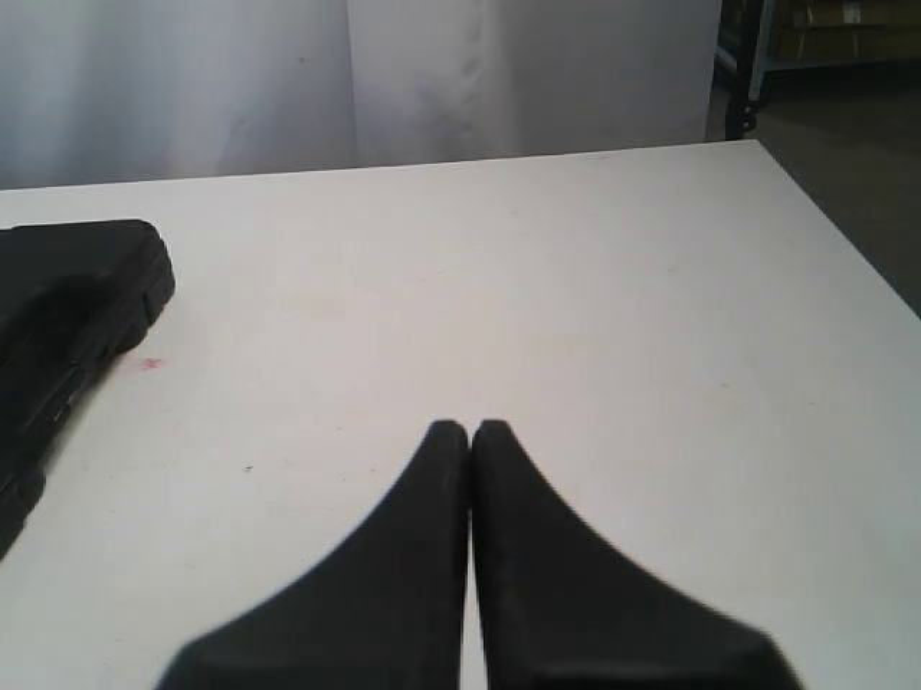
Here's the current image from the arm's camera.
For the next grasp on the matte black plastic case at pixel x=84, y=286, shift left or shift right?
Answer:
Hmm, left.
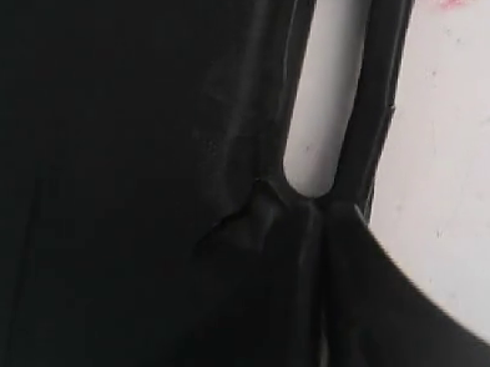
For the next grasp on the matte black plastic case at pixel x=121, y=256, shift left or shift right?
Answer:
Hmm, left.
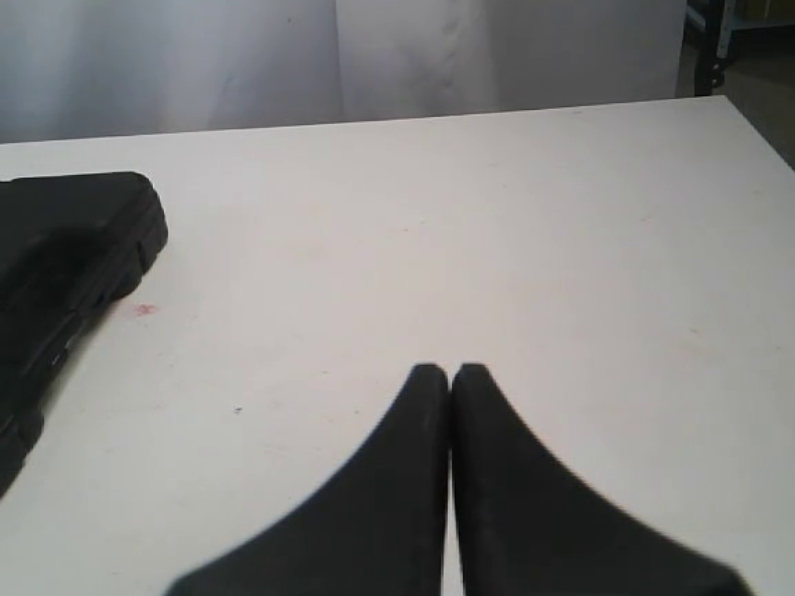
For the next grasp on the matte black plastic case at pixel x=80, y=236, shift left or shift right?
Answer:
Hmm, left.
